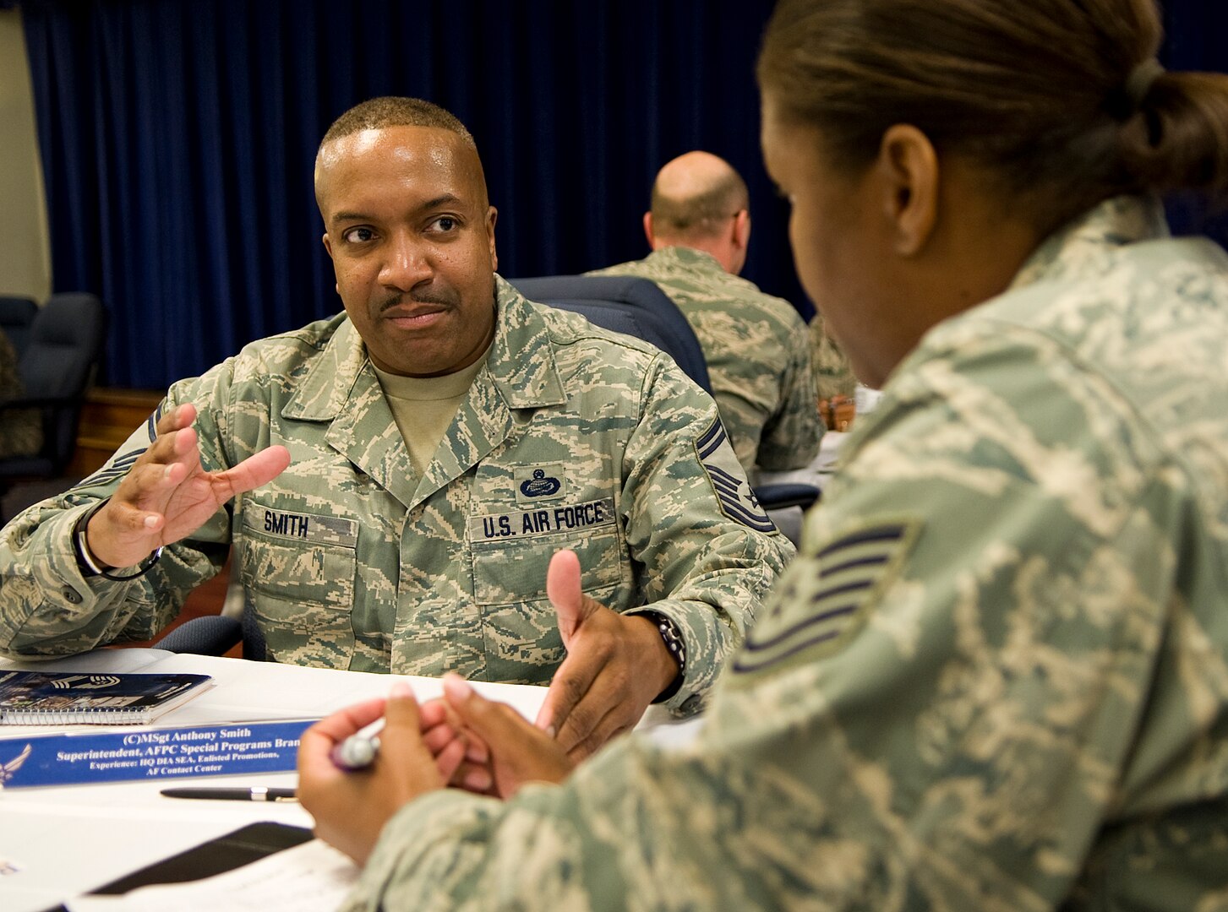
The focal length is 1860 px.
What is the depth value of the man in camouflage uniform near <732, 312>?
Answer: approx. 13.8 ft
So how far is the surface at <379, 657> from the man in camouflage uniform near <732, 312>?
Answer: approx. 5.8 ft
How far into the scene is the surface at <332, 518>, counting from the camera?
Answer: approx. 8.7 ft
